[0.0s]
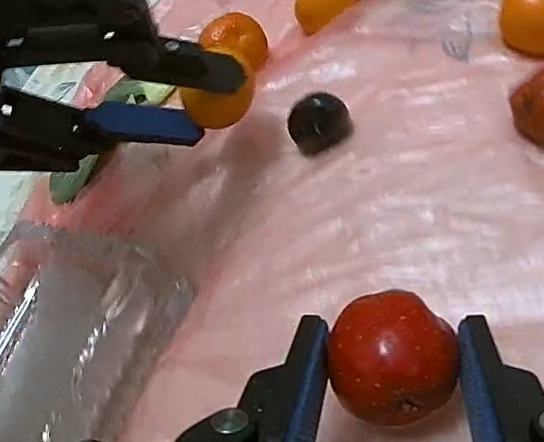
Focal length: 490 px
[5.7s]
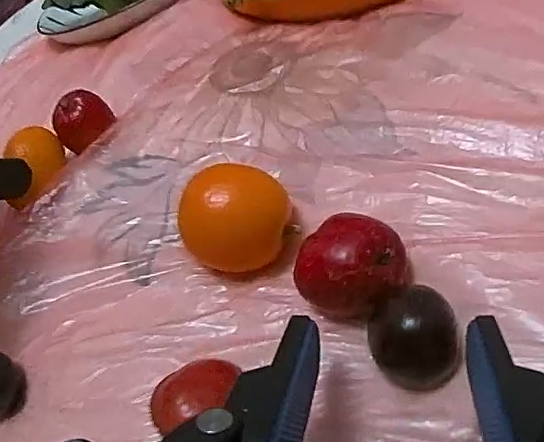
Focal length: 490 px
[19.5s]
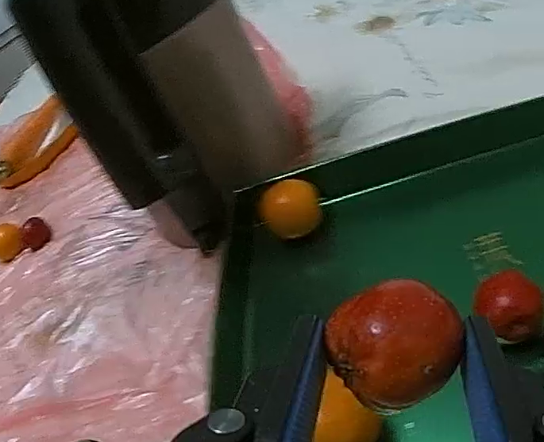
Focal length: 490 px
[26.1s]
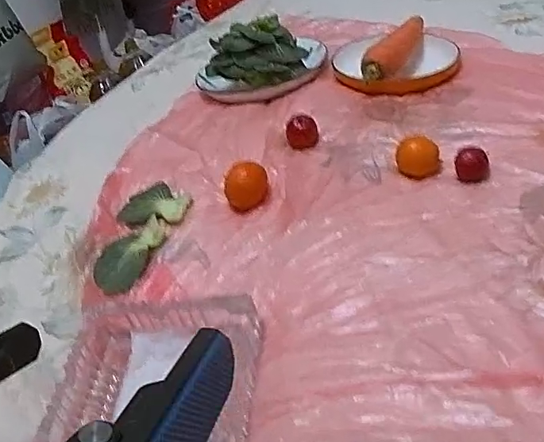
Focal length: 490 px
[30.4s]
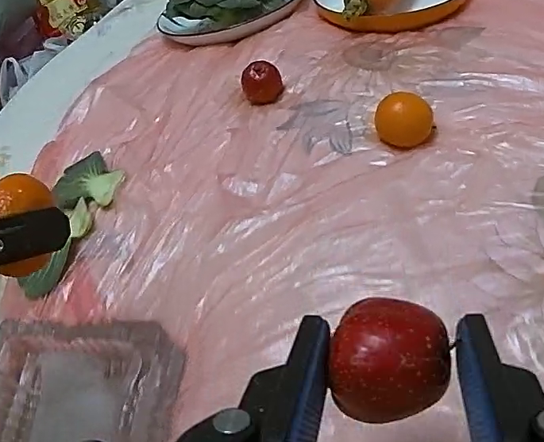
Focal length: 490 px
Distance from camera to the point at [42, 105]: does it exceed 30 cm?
Yes.
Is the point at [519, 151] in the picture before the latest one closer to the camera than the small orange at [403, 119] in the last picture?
No.
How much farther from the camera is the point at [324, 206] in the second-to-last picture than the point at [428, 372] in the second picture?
30.3 cm.
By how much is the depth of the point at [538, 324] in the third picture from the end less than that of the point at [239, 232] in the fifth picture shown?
12.8 cm.
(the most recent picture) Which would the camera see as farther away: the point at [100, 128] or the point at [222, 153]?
The point at [100, 128].
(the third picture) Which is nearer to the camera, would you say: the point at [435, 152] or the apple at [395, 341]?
The apple at [395, 341].
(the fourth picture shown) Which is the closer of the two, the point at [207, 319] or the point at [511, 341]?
The point at [511, 341].
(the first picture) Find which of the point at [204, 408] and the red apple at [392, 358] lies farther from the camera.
The point at [204, 408].
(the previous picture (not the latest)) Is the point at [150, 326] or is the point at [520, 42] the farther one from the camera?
The point at [520, 42].
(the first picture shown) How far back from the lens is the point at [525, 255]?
Around 14.1 cm.
